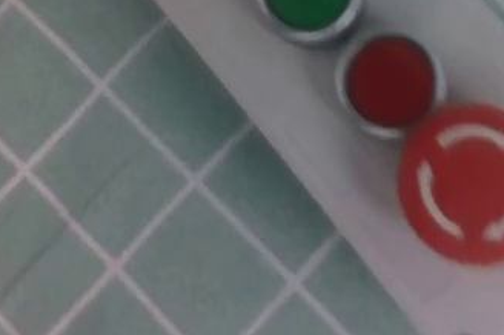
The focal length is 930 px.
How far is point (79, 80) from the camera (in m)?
0.34
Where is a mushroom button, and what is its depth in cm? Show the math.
Position in the image: (475, 183)
Edge pixels: (475, 103), (475, 265)
Apparent span = 265 - 103 = 162 px
Real span ≈ 4.1 cm
Depth = focal length * real span / apparent span = 930 * 4.1 / 162 = 23.5 cm
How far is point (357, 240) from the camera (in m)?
0.26
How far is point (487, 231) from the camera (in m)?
0.23
